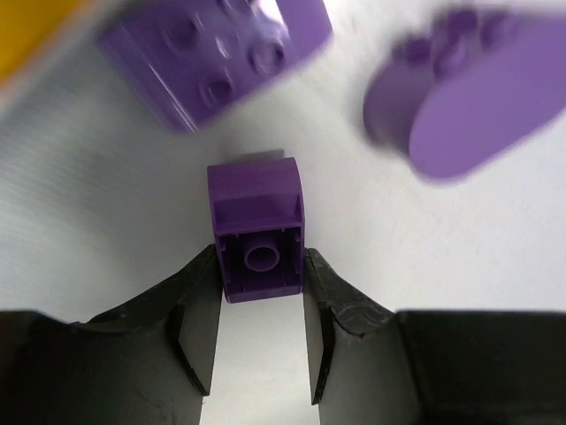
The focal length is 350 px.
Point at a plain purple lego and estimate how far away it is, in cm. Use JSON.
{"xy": [466, 88], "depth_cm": 9.9}
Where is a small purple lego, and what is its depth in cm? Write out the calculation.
Pixel: (256, 197)
Opposite edges: (215, 235), (303, 224)
Apparent size = sqrt((303 - 215)^2 + (235 - 224)^2) = 89 px
True size ≈ 3.0 cm
Depth = focal length * true size / apparent size = 350 * 3.0 / 89 = 11.8 cm
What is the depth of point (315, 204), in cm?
14.9
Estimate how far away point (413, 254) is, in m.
0.19
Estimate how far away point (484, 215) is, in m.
0.18
